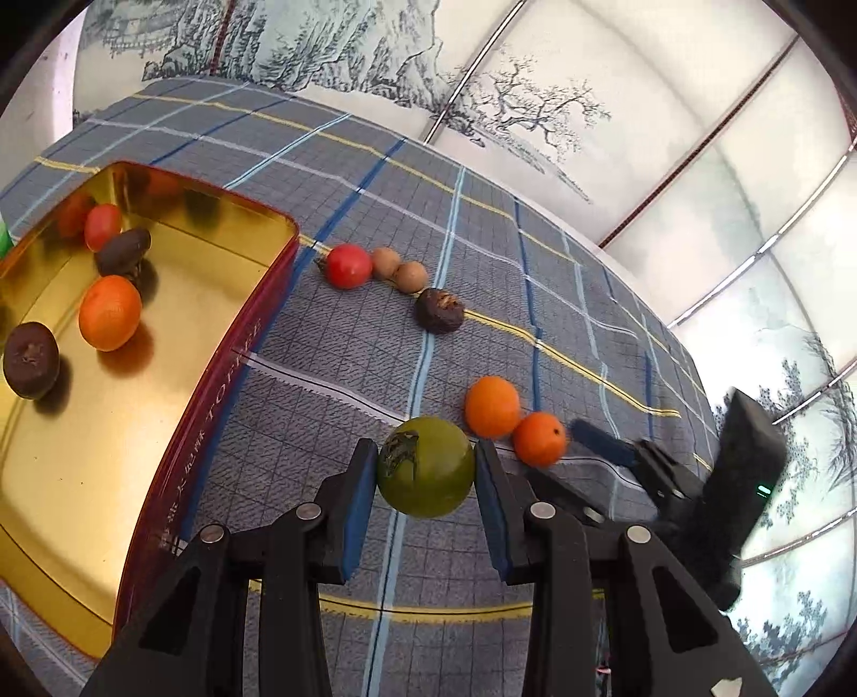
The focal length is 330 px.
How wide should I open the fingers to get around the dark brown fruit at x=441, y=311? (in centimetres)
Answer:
It's about 4 centimetres across.
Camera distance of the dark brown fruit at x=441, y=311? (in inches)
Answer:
The dark brown fruit at x=441, y=311 sits about 9 inches away.
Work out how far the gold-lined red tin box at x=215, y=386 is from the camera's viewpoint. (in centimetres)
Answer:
Roughly 12 centimetres.
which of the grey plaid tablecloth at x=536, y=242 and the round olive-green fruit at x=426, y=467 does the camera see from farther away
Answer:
The more distant is the grey plaid tablecloth.
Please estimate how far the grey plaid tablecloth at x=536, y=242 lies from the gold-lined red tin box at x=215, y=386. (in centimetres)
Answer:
Approximately 44 centimetres.
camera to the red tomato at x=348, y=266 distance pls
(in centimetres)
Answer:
Roughly 21 centimetres from the viewpoint.
